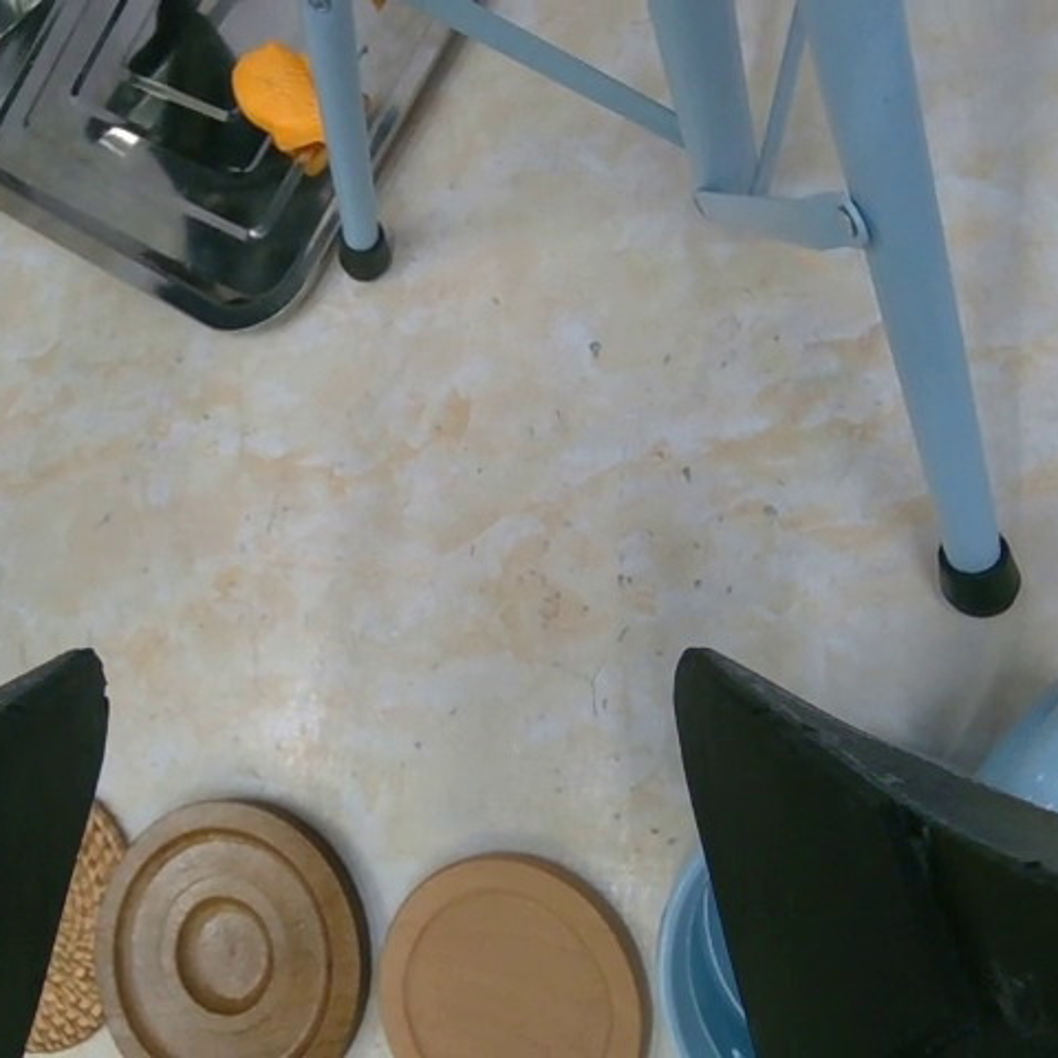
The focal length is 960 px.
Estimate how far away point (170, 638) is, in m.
0.391
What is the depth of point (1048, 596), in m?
0.270
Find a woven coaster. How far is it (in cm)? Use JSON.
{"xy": [80, 959], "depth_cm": 37.7}
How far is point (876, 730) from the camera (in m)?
0.282
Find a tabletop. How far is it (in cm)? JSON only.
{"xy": [472, 508], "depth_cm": 34.8}
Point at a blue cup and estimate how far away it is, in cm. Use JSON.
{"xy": [1056, 750], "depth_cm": 22.5}
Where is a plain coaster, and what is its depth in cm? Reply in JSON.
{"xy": [512, 970], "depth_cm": 30.8}
